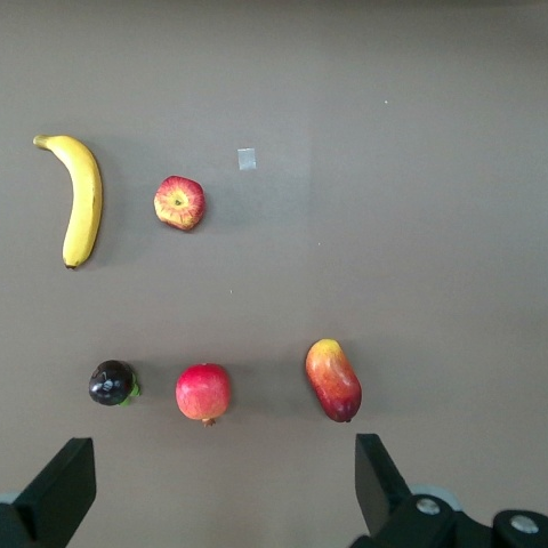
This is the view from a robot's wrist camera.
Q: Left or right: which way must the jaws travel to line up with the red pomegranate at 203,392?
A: left
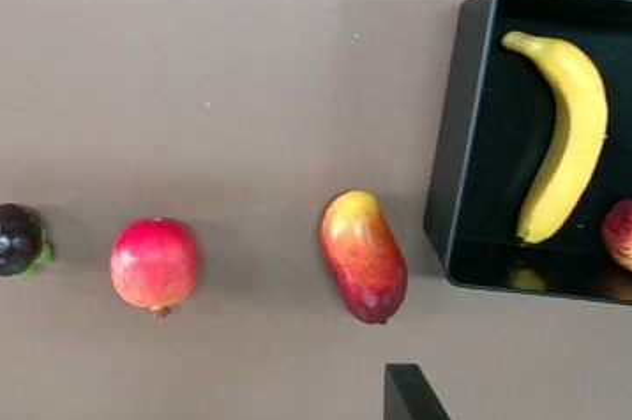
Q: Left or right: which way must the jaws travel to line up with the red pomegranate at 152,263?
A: left
